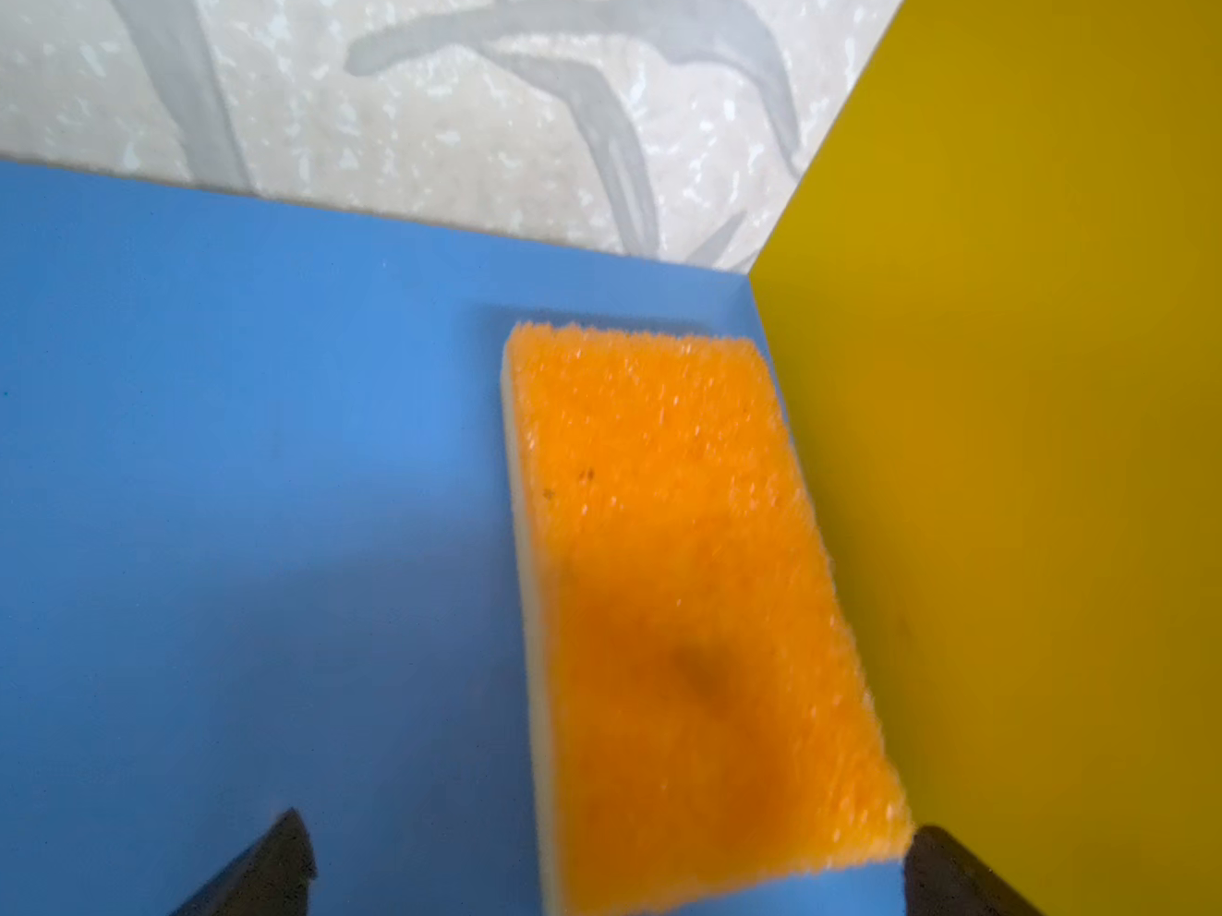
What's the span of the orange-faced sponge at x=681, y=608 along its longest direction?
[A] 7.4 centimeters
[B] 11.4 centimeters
B
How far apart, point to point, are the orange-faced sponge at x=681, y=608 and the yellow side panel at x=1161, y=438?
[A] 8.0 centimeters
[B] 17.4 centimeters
A
